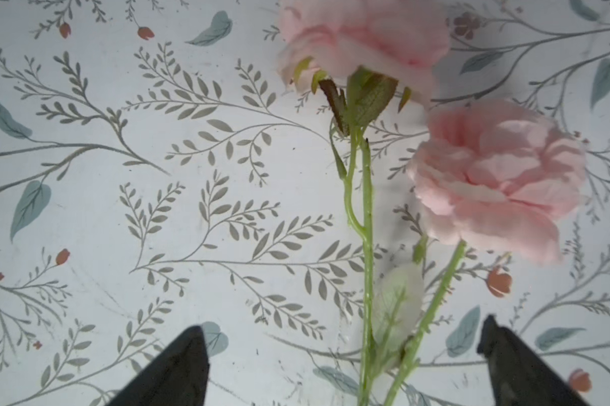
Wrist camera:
Getting the TCP in line with the thin green stem at x=409, y=363 takes 3.1 cm to the right and 9.6 cm down.
Measured from the fingertips, the pink carnation at x=496, y=173 is 9.8 cm away.
